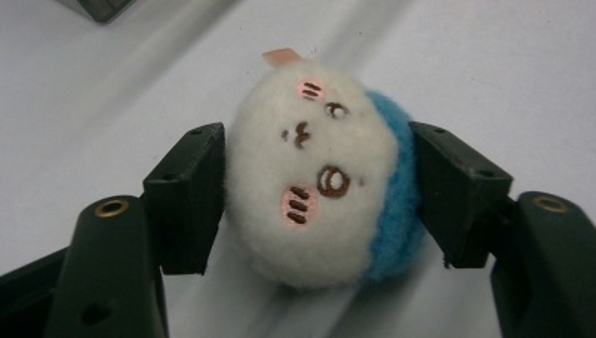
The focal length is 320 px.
**Question:** Which one's further back, the point at <37, 55> or the point at <223, 239>?
**Answer:** The point at <37, 55>

**Question:** Which one's further back, the point at <521, 309> or the small plush toy at <320, 175>?
**Answer:** The small plush toy at <320, 175>

**Question:** Which one's further back, the point at <371, 128> or the point at <261, 71>?
**Answer:** The point at <261, 71>

**Question:** Which one's further back, the point at <571, 144> or the point at <322, 17>?
**Answer:** The point at <322, 17>

**Question:** The point at <37, 55> from the small plush toy at <320, 175>, distance, in cm?
**Answer:** 15.3 centimetres

